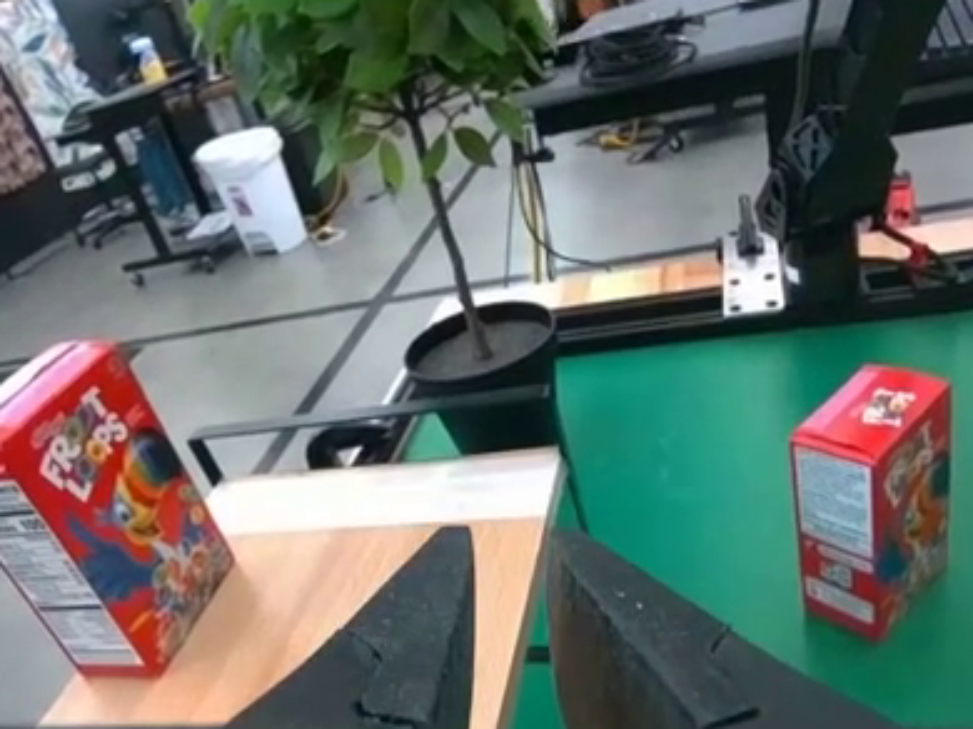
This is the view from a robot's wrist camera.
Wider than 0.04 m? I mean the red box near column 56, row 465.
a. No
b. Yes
b
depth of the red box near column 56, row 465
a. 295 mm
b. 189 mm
a
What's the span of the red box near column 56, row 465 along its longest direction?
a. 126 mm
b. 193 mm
a
